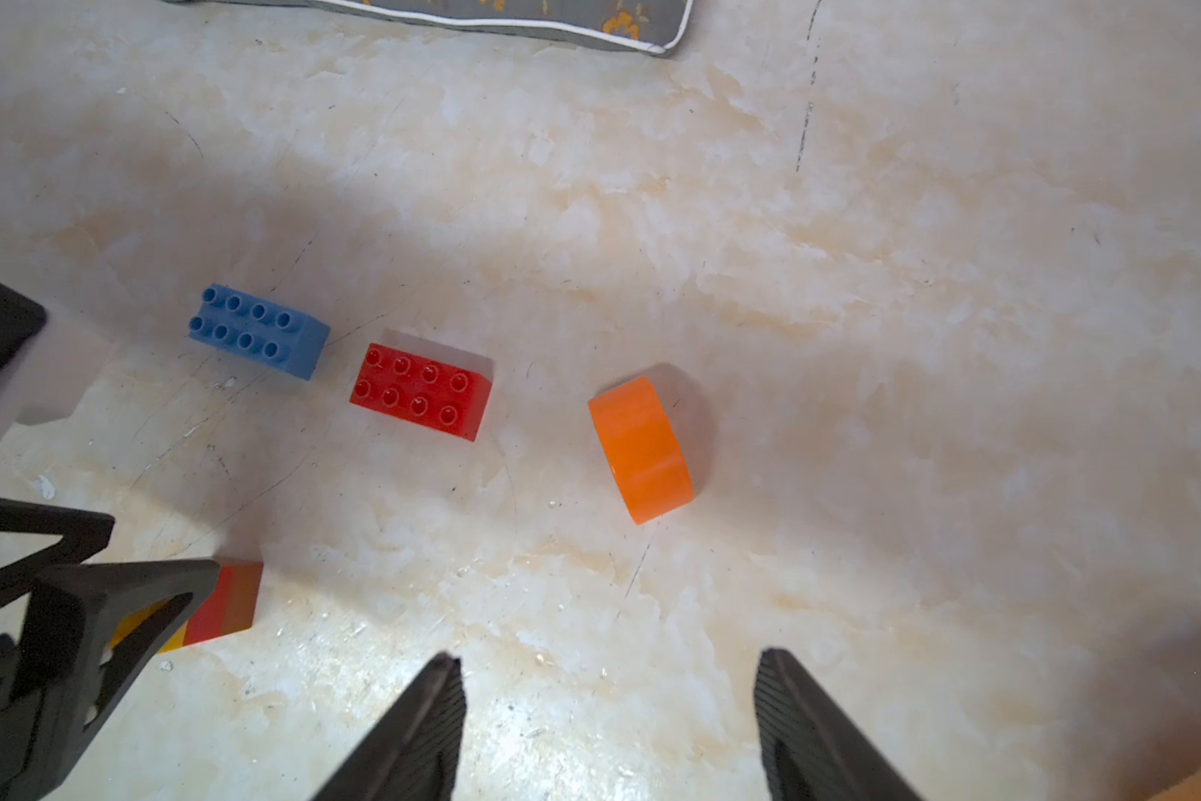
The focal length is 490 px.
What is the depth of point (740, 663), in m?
0.235
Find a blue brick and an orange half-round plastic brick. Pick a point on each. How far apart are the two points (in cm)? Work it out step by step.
Blue brick: at (245, 325), depth: about 27.1 cm
Orange half-round plastic brick: at (639, 444), depth: about 22.3 cm
Offset in the image plane: about 22.3 cm
Depth offset = 27.1 - 22.3 = 4.8 cm
Straight-line distance = sqrt(offset in the image plane^2 + depth offset^2) = sqrt(22.3^2 + 4.8^2) = 22.8 cm
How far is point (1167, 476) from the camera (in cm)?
23.3
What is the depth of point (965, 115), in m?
0.276
